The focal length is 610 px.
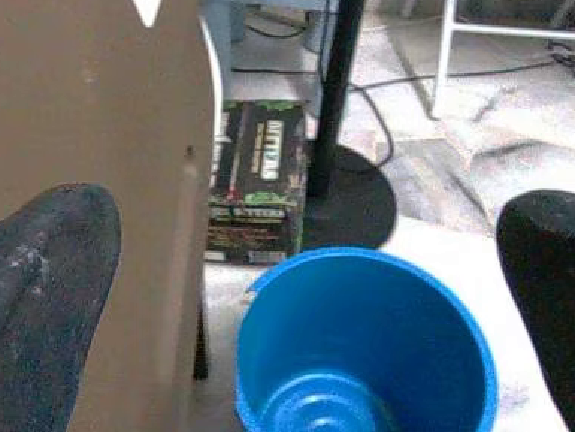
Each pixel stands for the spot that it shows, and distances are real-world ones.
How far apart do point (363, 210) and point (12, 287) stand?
1014mm

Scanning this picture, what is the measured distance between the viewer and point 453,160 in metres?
1.19

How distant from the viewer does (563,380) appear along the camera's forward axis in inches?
3.40

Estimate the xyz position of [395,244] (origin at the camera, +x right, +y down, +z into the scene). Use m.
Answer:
(0.181, 0.048, 1.036)

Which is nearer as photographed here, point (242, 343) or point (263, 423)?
point (242, 343)

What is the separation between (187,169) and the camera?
0.31 meters

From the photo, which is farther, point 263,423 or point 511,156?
point 511,156

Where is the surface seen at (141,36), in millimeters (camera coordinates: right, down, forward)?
(-65, -79, 262)

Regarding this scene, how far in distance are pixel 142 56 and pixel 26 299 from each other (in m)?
0.21

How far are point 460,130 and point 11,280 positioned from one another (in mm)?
1253

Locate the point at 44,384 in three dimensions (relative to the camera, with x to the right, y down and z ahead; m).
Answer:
(-0.029, 0.020, 0.072)

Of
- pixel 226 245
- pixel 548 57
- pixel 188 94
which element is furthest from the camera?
pixel 548 57

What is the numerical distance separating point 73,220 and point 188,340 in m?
0.21

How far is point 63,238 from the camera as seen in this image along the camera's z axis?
79 mm

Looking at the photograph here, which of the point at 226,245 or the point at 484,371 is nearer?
the point at 484,371

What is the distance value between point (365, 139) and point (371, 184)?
136 millimetres

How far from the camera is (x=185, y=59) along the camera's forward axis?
1.044 ft

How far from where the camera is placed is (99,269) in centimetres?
9.4

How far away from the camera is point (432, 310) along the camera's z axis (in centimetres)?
70.3

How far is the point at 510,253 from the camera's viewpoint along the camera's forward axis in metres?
0.10

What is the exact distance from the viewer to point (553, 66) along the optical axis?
1.43 metres

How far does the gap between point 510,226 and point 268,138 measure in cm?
86.5

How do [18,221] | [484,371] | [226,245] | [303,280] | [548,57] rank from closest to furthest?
[18,221] → [484,371] → [303,280] → [226,245] → [548,57]
